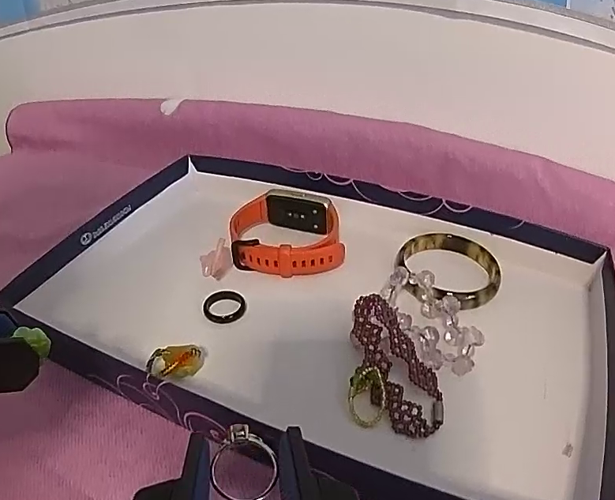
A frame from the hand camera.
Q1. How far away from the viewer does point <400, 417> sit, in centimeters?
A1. Approximately 18.9 cm.

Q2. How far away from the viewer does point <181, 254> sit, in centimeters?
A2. Approximately 29.2 cm.

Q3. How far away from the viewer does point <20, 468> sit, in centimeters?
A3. Approximately 16.6 cm.

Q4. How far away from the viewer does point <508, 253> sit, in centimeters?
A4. Approximately 27.9 cm.

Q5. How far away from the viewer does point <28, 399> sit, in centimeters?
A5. Approximately 19.9 cm.

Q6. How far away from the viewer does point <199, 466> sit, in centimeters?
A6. Approximately 9.7 cm.

